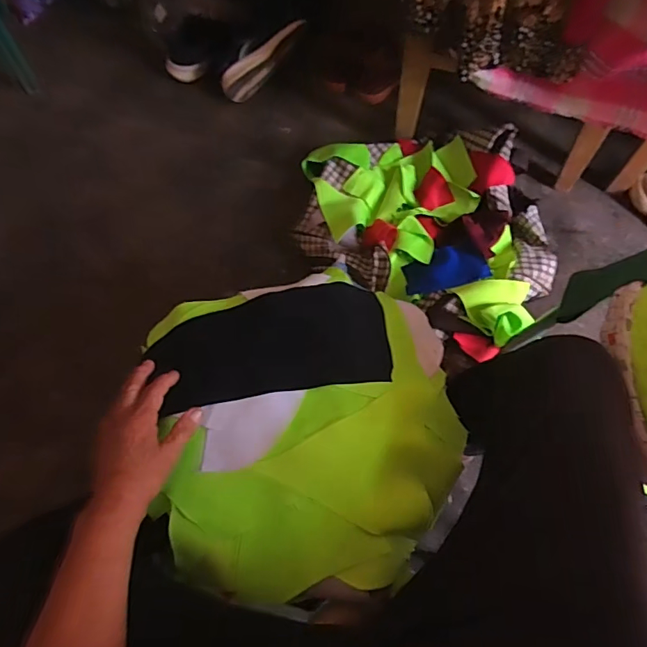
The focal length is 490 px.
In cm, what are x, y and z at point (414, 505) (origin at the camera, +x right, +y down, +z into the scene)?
(9.5, 19.0, 50.8)

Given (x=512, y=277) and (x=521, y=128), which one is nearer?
(x=512, y=277)

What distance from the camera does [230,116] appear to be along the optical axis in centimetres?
114.0

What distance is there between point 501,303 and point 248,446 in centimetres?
54.0

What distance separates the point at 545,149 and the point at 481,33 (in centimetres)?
48.1

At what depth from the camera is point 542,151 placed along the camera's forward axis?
112.2cm

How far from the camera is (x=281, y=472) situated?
508mm

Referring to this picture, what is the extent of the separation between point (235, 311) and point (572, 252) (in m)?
0.747

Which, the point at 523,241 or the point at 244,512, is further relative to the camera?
the point at 523,241

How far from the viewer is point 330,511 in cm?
49.7

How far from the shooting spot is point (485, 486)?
0.458 metres

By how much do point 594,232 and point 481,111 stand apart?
1.247ft

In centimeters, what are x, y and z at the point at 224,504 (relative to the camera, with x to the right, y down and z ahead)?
(-10.2, 18.6, 50.1)

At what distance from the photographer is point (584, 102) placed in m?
0.779

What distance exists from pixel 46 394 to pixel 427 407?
0.736 meters

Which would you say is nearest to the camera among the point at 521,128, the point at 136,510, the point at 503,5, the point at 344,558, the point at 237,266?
the point at 136,510

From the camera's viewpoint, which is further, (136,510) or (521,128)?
(521,128)

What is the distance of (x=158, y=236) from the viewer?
0.979 meters

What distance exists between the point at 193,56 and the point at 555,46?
2.495 feet

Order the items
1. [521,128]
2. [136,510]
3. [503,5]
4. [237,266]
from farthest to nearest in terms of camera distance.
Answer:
[521,128], [237,266], [503,5], [136,510]

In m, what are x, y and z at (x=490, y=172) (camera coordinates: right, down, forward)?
(0.319, -0.290, 0.933)

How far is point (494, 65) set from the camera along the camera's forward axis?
79.9 cm

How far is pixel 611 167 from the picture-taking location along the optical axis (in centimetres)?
103.0
